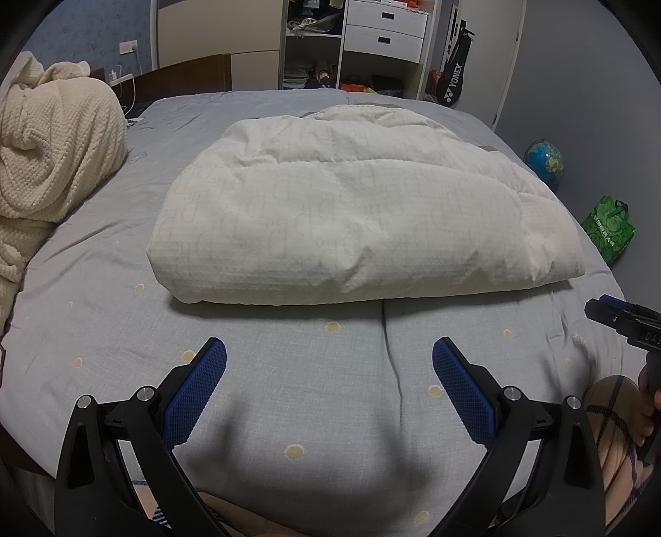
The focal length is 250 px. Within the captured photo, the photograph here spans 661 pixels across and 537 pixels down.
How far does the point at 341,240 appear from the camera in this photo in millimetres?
191

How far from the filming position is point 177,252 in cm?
17.4

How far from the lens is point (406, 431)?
6.11 inches

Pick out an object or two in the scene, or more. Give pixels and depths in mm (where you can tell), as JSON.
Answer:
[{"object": "bed", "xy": [289, 393], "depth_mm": 171}, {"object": "green bag", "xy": [609, 227]}, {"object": "cream knitted blanket", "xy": [54, 165]}, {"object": "white padded coat", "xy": [360, 215], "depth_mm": 201}]

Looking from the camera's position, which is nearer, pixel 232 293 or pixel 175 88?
pixel 232 293

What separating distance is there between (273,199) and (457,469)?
259 millimetres

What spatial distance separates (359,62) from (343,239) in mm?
2022

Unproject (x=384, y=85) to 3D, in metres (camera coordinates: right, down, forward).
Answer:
(0.424, -1.463, 1.573)

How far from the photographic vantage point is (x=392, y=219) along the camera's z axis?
199 mm

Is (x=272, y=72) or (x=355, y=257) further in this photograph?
(x=272, y=72)

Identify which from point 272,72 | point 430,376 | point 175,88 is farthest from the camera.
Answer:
point 272,72

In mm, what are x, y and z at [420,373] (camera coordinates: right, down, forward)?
(74, 83, 188)

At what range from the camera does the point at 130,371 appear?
6.16 inches

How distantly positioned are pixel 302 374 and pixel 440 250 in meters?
0.149

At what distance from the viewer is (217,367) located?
100 mm

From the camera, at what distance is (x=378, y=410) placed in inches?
6.54

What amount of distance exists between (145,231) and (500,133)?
2892 millimetres

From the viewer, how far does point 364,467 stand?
5.37 inches
